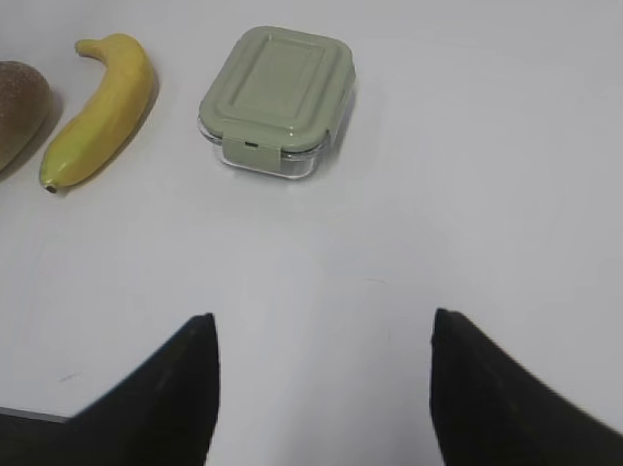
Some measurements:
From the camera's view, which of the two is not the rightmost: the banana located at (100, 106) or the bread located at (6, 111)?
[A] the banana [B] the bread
B
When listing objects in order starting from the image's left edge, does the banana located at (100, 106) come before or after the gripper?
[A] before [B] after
A
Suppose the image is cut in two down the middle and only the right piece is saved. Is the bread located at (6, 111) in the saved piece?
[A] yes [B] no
B
